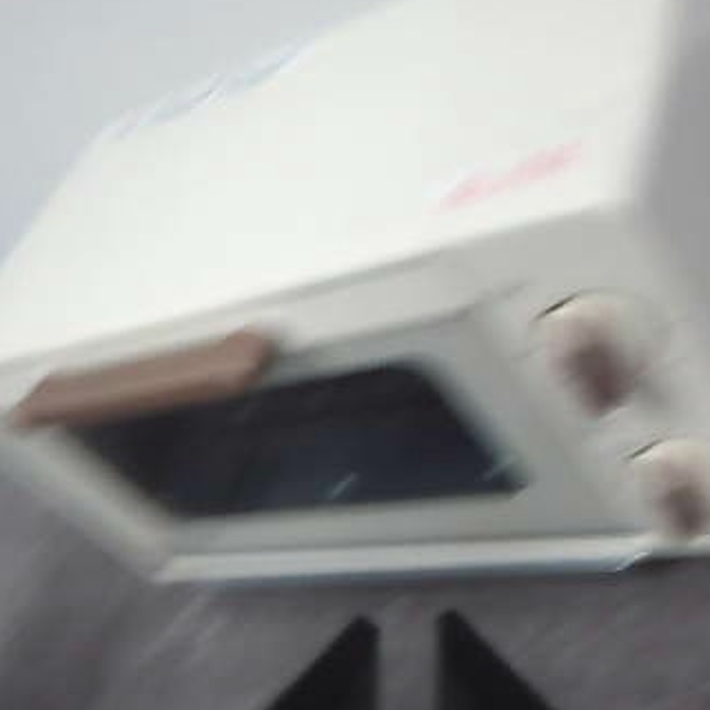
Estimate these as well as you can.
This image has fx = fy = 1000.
Camera-to-oven range? I need it in centimeters. No need to be exact.
35 centimetres.
hand lined up w/ the oven to within 4 centimetres? Write 1 for yes and 0 for no.
1
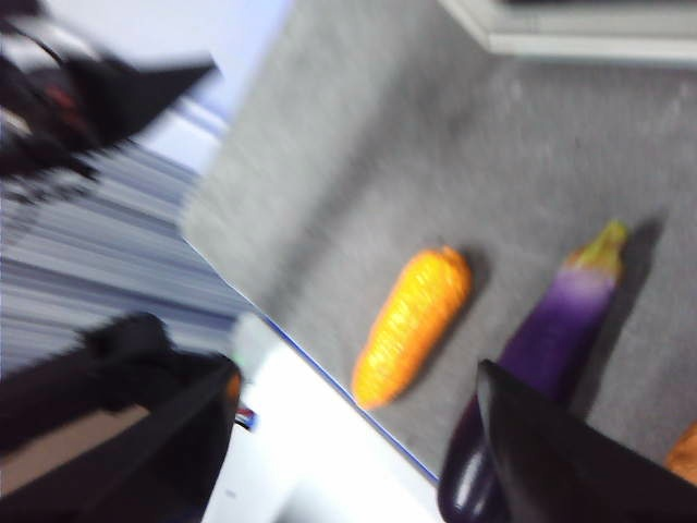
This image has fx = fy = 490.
Camera-to-eggplant range? I need it in centimeters. No need to be exact.
28 centimetres.
hand lined up w/ the corn cob to within 4 centimetres? Write 1 for yes and 0 for no.
0
